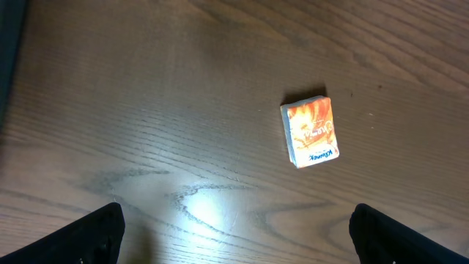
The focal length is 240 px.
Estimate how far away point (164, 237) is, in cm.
30.5
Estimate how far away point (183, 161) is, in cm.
28.5
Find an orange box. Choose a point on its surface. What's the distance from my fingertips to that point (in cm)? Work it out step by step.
Where the fingertips would meet: pixel (233, 216), depth ≈ 9.5 cm
Orange box: pixel (306, 114), depth ≈ 26.1 cm
Ahead = object depth − fingertip depth = 26.1 − 9.5 = 16.6 cm
Right of the fingertips ≈ 7.9 cm
Down from the fingertips ≈ -5.3 cm
Total distance = √(ahead² + right² + down²) = √(16.6² + 7.9² + (-5.3)²) = 19.1 cm
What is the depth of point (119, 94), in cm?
26.0
